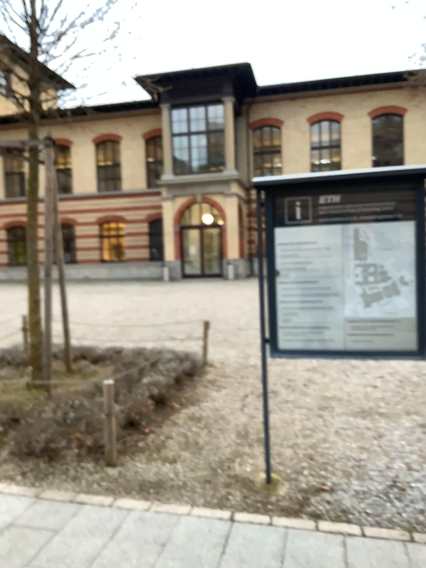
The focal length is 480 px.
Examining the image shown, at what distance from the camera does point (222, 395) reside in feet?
16.0

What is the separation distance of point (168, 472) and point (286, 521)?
3.10ft

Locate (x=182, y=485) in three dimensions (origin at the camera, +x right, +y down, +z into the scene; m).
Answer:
(-0.20, 1.35, 3.11)

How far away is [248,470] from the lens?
3.33 m

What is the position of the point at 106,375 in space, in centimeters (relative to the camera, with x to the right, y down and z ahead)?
(-103, 95, 470)

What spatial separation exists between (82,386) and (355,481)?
2557 millimetres

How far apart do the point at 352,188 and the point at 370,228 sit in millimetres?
270

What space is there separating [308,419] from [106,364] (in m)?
2.11

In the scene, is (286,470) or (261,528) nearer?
(261,528)

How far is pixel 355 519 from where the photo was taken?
271 centimetres

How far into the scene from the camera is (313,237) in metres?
3.05

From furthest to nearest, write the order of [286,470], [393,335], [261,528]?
1. [286,470]
2. [393,335]
3. [261,528]

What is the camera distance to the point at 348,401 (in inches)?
186

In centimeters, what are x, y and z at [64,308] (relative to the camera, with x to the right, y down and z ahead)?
(-137, 28, 446)

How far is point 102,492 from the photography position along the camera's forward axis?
3.00m

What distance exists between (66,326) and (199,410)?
4.91ft

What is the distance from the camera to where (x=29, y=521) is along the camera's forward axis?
8.72 ft

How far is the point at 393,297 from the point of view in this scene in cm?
296

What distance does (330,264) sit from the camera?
119 inches

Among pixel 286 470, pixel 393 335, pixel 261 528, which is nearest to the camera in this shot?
pixel 261 528

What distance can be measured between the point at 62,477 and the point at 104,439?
49cm
